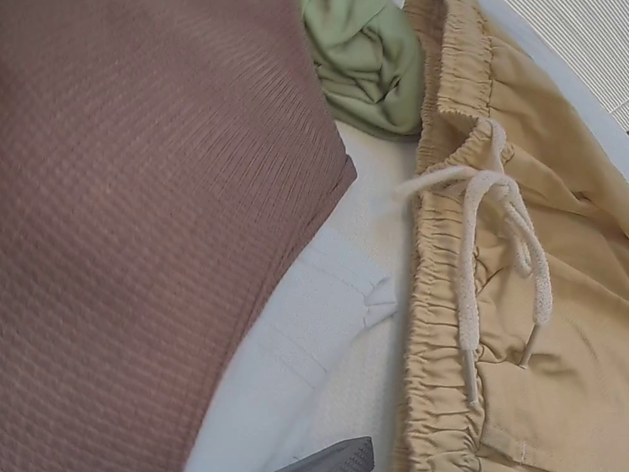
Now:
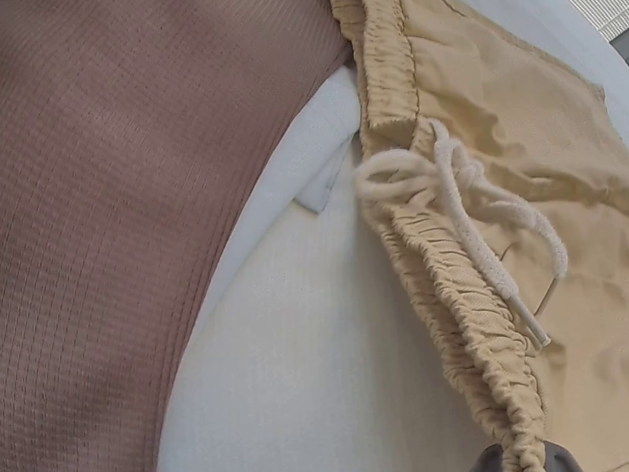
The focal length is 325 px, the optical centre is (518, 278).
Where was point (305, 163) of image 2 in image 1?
[248, 451]
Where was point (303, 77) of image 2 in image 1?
[238, 281]
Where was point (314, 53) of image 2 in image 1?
[263, 222]
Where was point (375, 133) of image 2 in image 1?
moved
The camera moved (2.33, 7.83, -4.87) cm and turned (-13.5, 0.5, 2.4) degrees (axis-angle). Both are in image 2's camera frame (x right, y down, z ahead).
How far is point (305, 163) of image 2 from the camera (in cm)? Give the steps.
Match in image 1: (248, 451)
Lens distortion: too large to triangulate
Depth by eye ≈ 11.6 cm
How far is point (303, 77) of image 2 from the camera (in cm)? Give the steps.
Match in image 1: (238, 281)
Lens distortion: too large to triangulate
Depth by eye ≈ 11.4 cm
